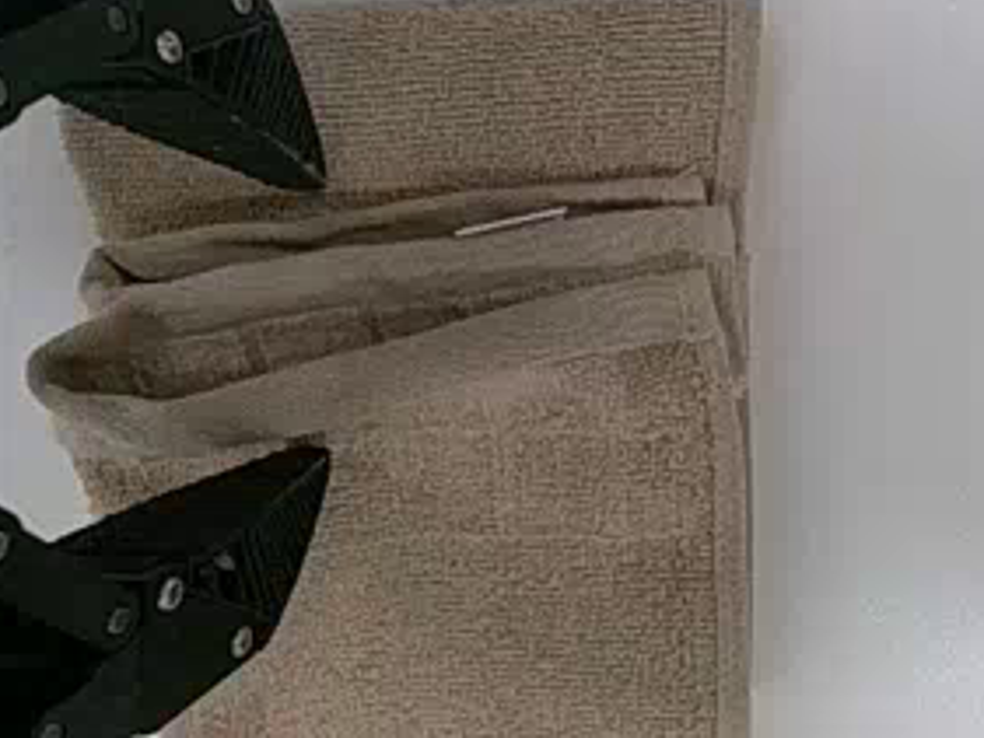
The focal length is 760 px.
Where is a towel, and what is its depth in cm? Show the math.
Location: (506, 362)
Endpoints: (33, 363), (744, 363)
Size in the image = 744 − 33 = 711 px
Actual size ≈ 17.4 cm
Distance = focal length × actual size / size in the image = 760 × 17.4 / 711 = 18.6 cm
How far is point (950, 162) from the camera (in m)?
0.20
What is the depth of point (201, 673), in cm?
14.0
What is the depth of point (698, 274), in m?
0.19
